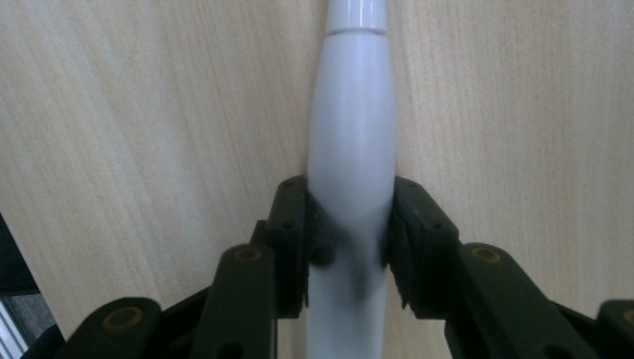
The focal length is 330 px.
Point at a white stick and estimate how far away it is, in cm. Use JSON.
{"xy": [353, 133], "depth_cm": 8.2}
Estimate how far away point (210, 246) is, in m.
0.130
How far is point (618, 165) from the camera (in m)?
0.120
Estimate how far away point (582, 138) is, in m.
0.117
